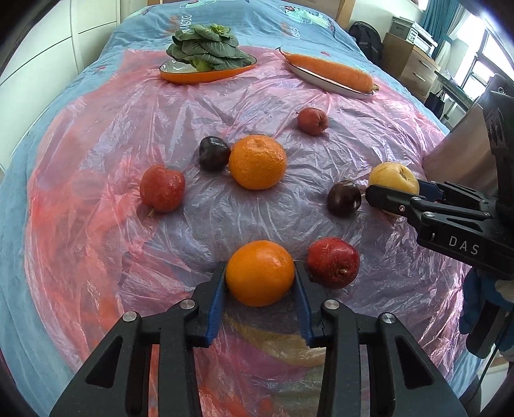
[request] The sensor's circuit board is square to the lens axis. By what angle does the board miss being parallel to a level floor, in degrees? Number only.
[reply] 29
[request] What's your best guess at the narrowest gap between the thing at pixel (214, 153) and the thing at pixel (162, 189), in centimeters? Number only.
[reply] 2.4
